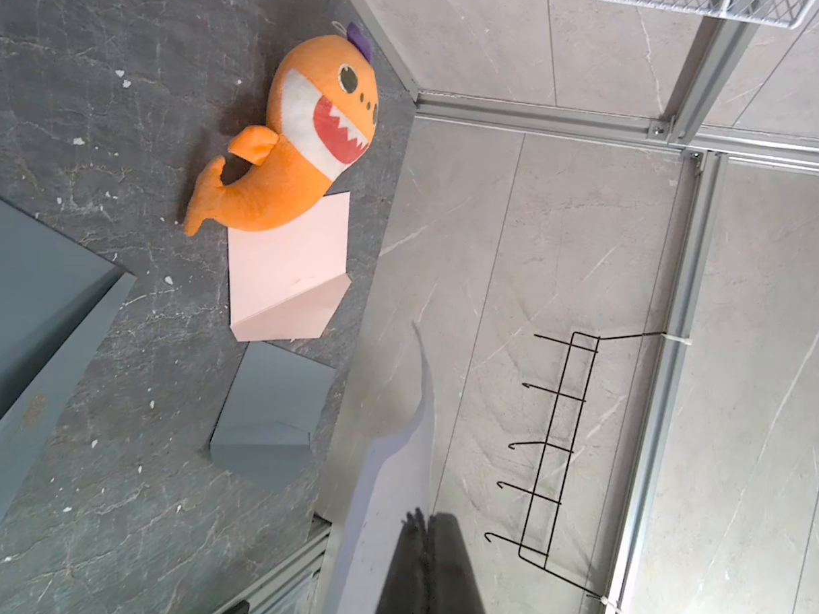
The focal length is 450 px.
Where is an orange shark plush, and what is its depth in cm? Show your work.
Location: (320, 130)
Endpoints: (235, 228), (368, 44)
Apparent size = √((368 - 235)² + (228 - 44)²) = 227 px
True size ≈ 21.5 cm
Distance = focal length × true size / apparent size = 450 × 21.5 / 227 = 42.6 cm
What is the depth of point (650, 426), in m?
0.663
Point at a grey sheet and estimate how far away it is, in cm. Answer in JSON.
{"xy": [271, 414], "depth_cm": 56.9}
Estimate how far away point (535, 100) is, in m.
0.747
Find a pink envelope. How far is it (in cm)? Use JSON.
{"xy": [289, 282], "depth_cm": 54.5}
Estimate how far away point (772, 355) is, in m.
0.647
